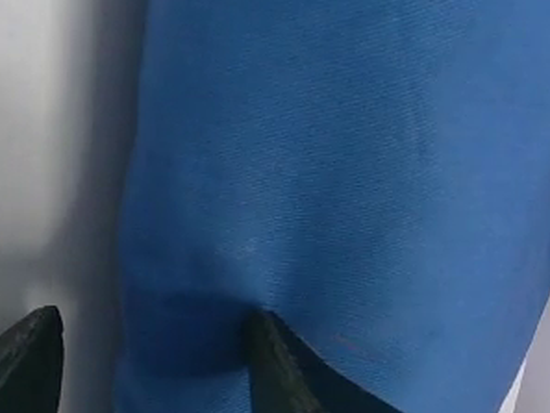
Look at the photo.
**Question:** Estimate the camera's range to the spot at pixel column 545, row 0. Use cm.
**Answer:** 16 cm

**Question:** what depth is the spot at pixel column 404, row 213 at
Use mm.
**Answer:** 158 mm

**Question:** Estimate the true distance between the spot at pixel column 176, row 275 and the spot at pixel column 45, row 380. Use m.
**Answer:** 0.03 m

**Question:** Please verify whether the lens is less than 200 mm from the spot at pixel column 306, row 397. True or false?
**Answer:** true

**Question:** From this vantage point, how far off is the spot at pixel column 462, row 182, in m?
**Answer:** 0.17 m

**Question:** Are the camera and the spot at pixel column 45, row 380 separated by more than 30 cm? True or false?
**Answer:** false

